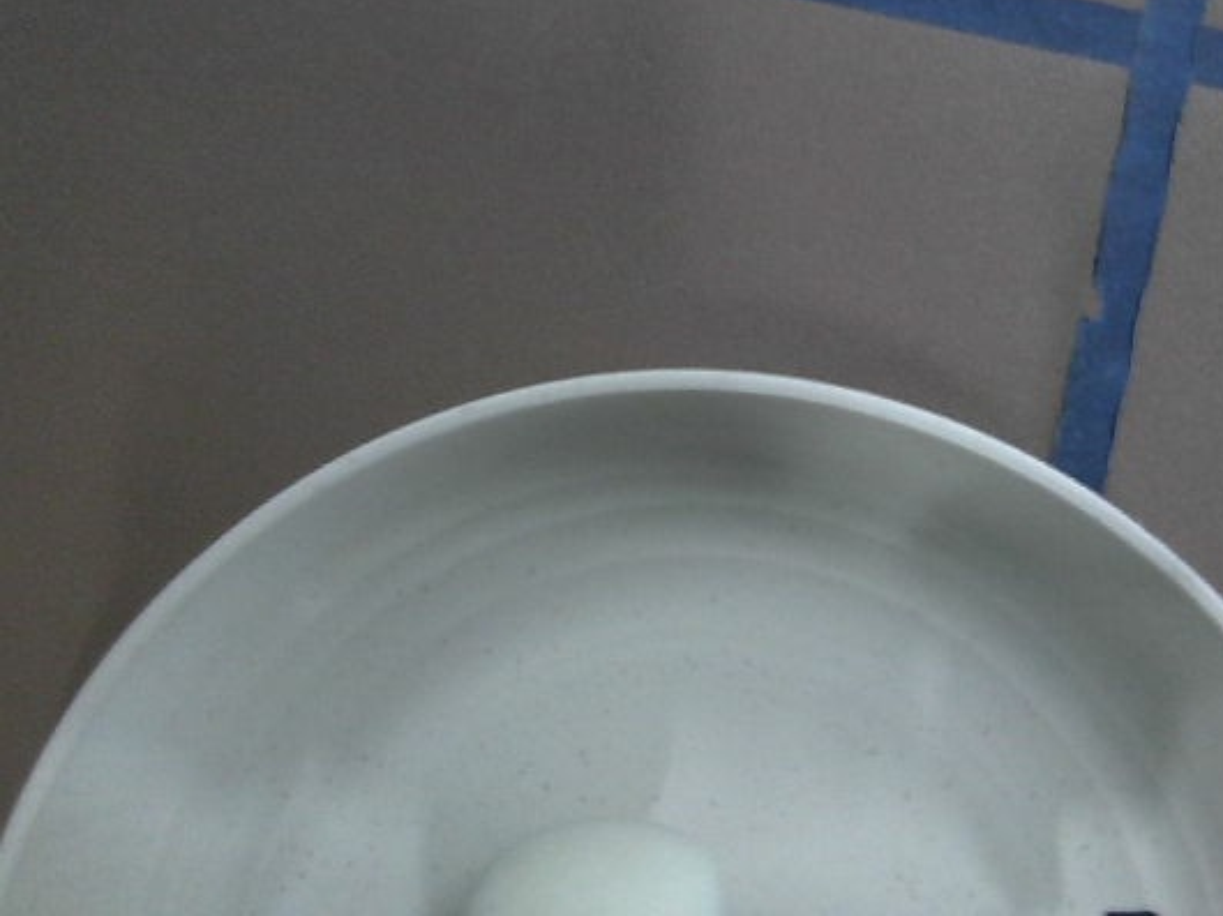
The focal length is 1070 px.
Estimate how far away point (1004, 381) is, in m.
0.174
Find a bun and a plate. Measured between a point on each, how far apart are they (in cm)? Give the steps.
Bun: pixel (589, 875), depth ≈ 16.5 cm
Plate: pixel (693, 571), depth ≈ 16.9 cm
Gap in the image plane ≈ 4.9 cm
Depth gap = 16.9 - 16.5 = 0.4 cm
Distance = sqrt(gap in the image plane^2 + depth gap^2) = sqrt(4.9^2 + 0.4^2) = 4.9 cm
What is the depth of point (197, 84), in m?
0.182
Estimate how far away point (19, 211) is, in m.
0.181
